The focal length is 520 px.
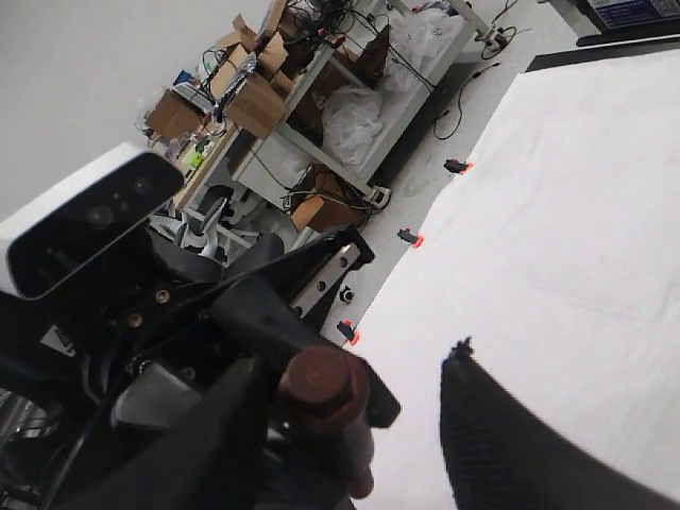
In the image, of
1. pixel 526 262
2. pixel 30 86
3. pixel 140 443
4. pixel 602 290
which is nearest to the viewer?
pixel 140 443

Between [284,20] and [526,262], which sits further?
[284,20]

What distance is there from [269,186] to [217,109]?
2.470 feet

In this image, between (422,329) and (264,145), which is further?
(264,145)

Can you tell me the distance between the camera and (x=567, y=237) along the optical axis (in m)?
0.548

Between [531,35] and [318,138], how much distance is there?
1.234 meters

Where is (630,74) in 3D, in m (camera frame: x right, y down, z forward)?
(0.327, -0.181, 0.605)

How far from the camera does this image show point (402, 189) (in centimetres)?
258.3

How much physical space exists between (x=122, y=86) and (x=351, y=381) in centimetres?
395.9

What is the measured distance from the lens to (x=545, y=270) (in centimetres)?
54.8

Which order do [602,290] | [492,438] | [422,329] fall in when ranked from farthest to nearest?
[422,329]
[602,290]
[492,438]

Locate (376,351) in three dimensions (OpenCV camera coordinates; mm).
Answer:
(43, 160, 706)

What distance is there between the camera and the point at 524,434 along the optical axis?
84 millimetres

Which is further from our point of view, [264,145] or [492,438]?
[264,145]

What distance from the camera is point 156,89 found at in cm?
368.6

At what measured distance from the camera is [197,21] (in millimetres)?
3662

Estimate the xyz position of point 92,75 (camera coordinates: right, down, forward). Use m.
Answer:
(-1.697, -1.054, 3.551)

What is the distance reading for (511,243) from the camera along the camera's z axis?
2.001ft

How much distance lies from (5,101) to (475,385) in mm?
4128

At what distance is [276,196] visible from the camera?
3081mm

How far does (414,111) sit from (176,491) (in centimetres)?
270.3

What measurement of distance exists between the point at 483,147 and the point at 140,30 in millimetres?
3453

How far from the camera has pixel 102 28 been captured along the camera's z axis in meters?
3.498
